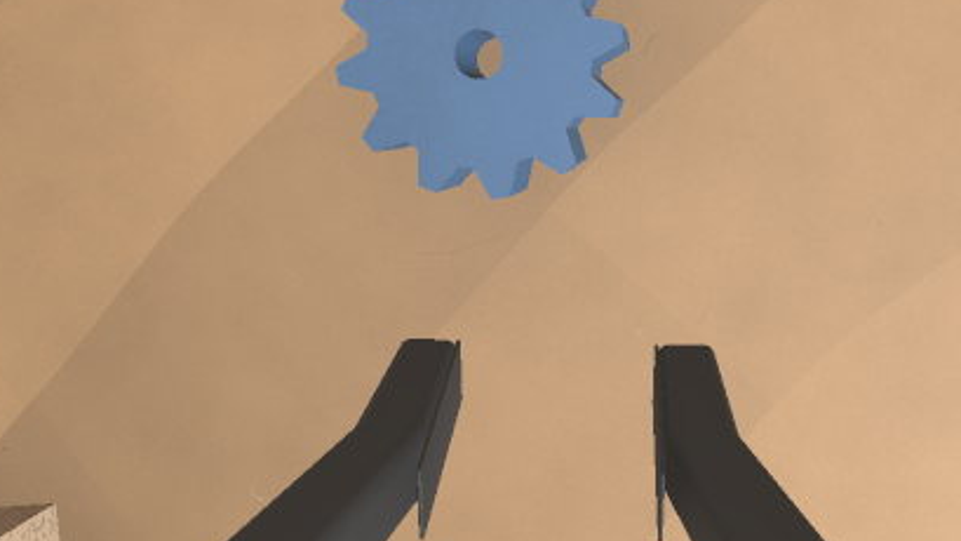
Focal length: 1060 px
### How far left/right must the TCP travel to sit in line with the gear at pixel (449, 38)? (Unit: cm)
Left by 2.0 cm.

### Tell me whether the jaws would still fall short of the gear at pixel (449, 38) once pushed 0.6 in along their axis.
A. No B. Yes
B.

